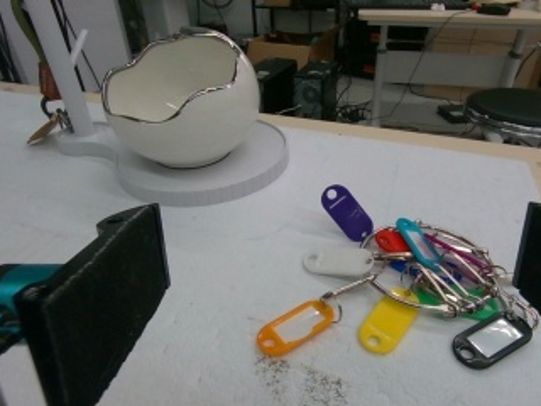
Query: To make space for a caption beside the yellow tag seen at column 389, row 320, away from the orange tag seen at column 306, row 320, should the image be padded on the right or left edge?
Result: right
Query: A curtain drawn sideways across the camera's view hides the orange tag seen at column 306, row 320 sooner than the yellow tag seen at column 389, row 320. Was it drawn from the left or right?
Result: left
